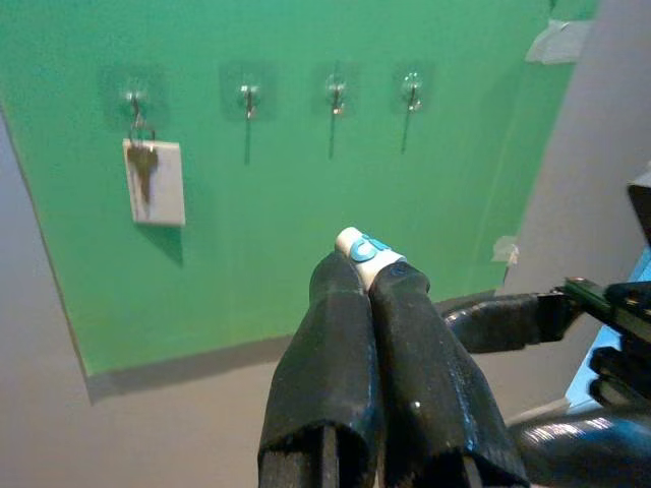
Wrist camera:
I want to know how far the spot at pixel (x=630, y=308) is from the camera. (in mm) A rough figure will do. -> 166 millimeters
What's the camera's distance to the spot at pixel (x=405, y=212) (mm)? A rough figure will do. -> 536 millimeters
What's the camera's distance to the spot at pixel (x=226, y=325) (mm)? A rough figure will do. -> 502 millimeters
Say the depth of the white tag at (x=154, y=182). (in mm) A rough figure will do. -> 374 millimeters
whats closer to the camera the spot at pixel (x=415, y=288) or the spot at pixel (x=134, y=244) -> The spot at pixel (x=415, y=288)
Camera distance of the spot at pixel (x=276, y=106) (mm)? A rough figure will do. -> 401 millimeters
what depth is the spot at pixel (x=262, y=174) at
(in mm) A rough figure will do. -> 428 millimeters
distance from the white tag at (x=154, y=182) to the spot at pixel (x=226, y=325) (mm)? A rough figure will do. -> 204 millimeters
